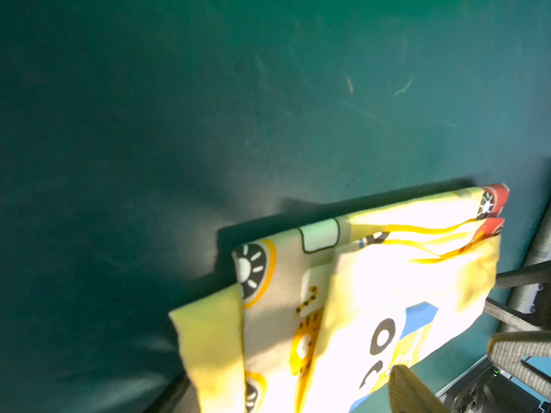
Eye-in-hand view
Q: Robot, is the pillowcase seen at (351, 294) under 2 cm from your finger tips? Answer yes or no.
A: no
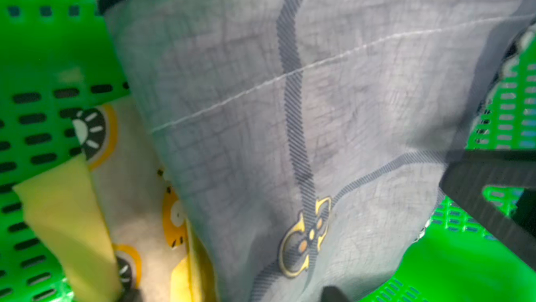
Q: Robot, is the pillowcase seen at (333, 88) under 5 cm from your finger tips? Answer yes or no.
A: no
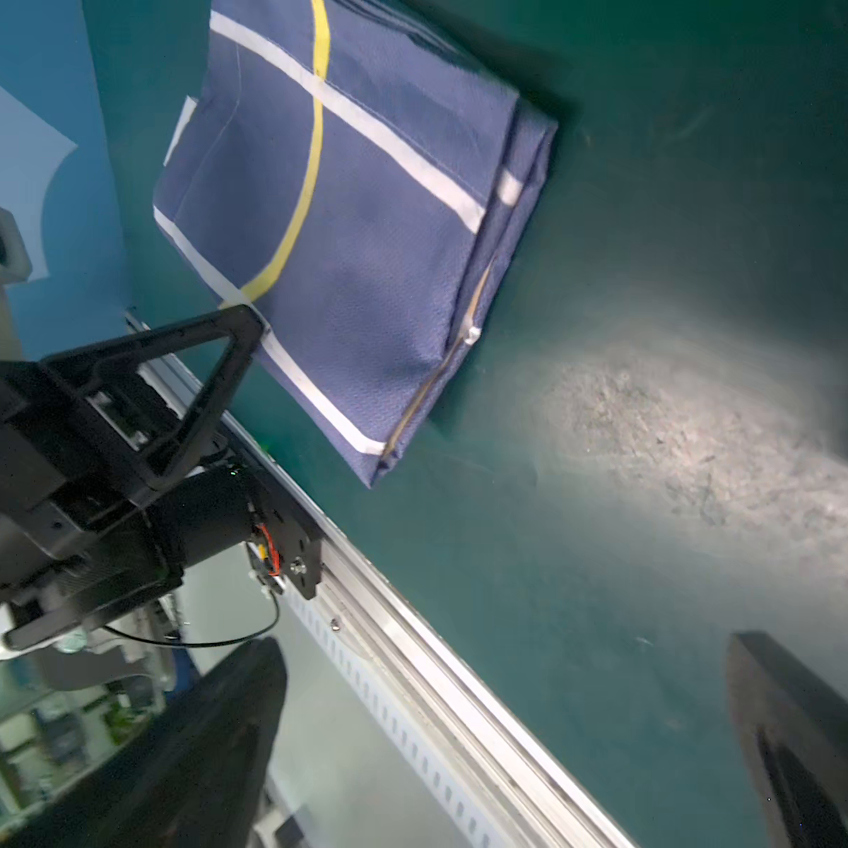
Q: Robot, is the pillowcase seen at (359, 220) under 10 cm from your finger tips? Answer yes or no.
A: no
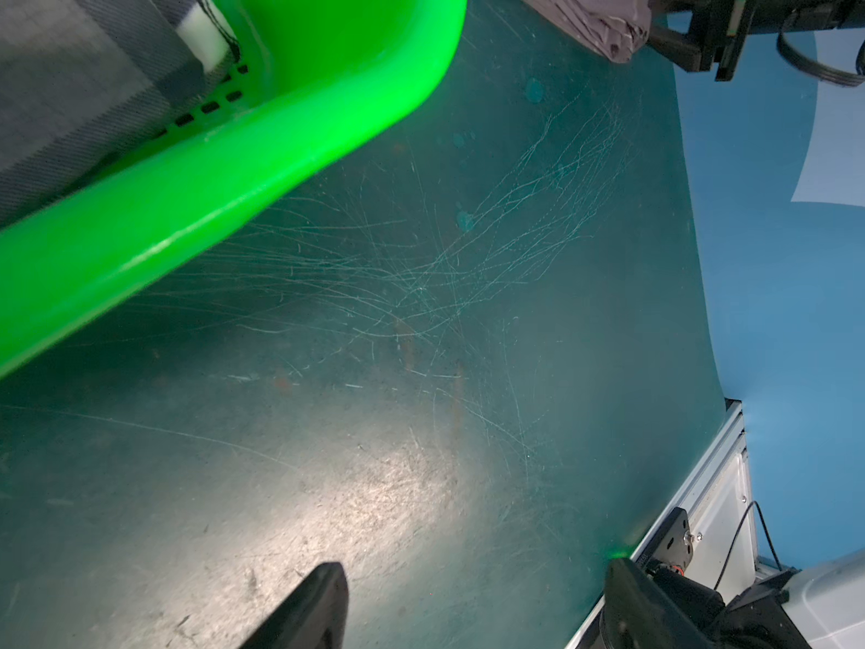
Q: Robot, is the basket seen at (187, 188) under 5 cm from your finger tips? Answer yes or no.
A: no
